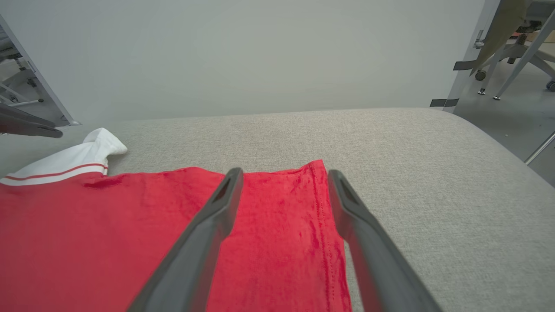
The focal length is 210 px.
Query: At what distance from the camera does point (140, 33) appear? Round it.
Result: ~52 centimeters
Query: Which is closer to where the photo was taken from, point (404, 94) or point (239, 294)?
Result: point (239, 294)
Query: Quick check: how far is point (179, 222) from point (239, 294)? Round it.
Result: ~9 centimeters
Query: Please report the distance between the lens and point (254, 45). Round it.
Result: ~51 centimeters
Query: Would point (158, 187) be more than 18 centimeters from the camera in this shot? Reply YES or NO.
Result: YES
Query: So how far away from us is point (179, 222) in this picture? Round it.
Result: ~20 centimeters
